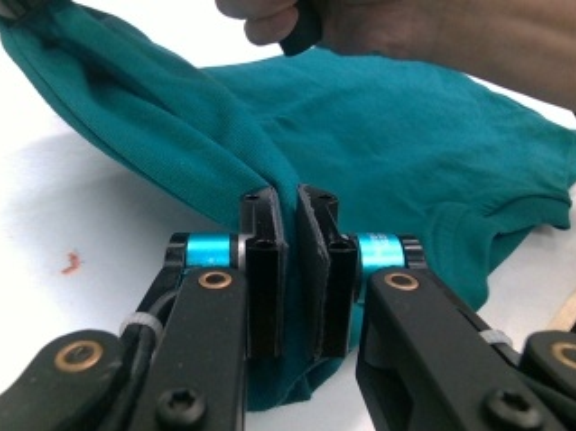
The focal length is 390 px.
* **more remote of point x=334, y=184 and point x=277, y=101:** Point x=277, y=101
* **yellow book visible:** No
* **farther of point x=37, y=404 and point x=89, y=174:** Point x=89, y=174
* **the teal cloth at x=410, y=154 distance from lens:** 10.4 inches
